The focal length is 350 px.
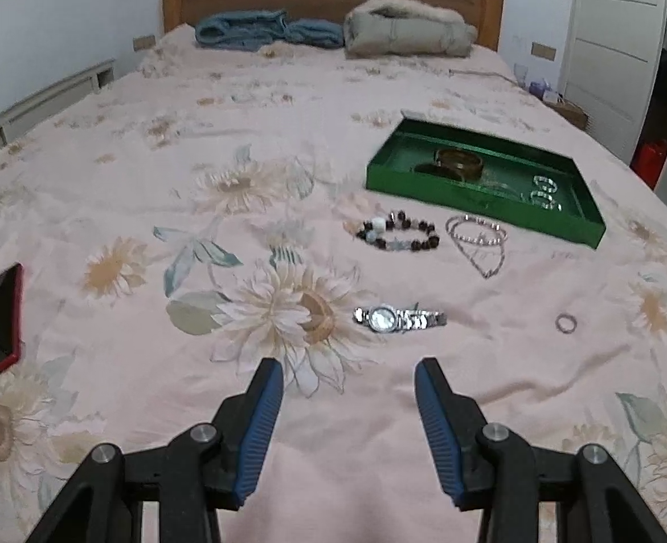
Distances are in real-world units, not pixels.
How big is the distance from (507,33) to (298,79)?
1.418m

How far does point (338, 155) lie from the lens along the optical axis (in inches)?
18.71

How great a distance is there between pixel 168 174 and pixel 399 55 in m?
1.171

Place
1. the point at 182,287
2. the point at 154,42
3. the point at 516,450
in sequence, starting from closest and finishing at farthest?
the point at 516,450, the point at 182,287, the point at 154,42

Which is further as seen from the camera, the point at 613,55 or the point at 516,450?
the point at 613,55

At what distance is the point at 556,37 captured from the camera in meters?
1.391

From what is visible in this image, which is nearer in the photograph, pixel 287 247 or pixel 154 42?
pixel 287 247

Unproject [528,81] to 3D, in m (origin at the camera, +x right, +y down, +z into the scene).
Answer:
(1.057, -1.046, 1.493)

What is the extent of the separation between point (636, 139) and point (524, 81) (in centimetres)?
72.0

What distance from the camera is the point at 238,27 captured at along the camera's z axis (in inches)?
49.34

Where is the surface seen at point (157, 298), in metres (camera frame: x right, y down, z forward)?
(-0.148, 0.022, 0.268)

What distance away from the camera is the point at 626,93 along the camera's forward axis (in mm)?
1029

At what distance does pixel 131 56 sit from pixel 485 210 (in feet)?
7.676

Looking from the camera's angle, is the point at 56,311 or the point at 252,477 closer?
the point at 252,477

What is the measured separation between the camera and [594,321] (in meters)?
0.253

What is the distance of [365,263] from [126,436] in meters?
0.238

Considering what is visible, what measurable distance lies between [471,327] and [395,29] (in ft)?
4.378

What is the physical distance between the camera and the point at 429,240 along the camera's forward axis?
0.330m

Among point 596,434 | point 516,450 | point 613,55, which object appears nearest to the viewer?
point 516,450

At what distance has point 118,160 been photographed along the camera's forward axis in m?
0.501

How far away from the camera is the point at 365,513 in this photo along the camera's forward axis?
161 mm

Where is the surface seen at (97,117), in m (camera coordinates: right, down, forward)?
(-0.702, -0.452, 0.787)

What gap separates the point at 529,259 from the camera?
31.2 centimetres
